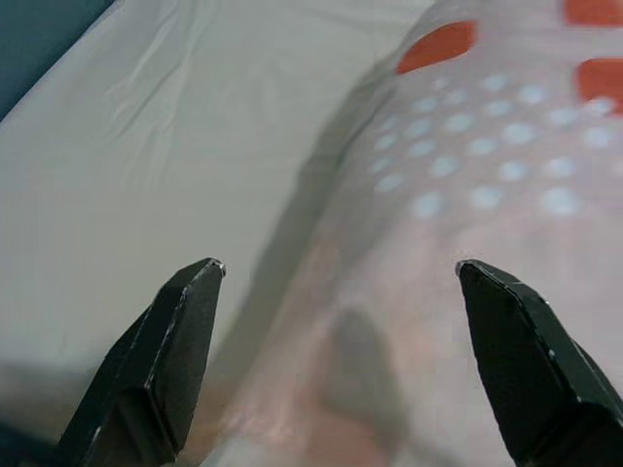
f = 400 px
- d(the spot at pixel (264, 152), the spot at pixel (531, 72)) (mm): 236
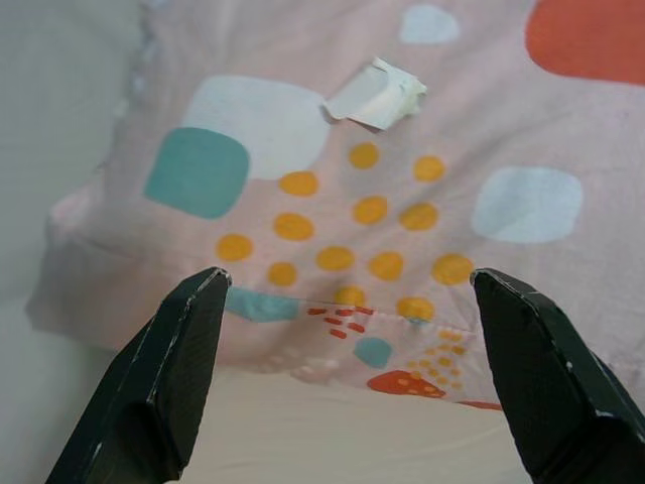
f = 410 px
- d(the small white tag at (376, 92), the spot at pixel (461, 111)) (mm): 41
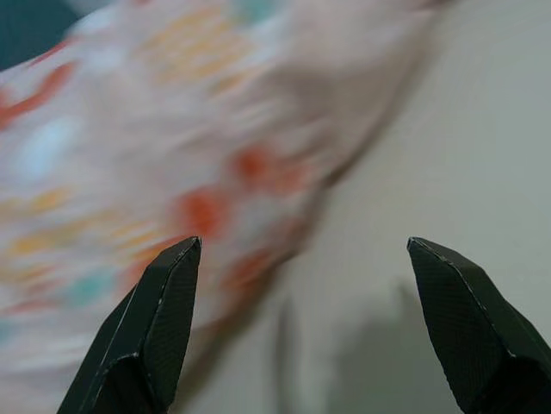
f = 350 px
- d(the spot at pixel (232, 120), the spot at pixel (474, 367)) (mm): 150
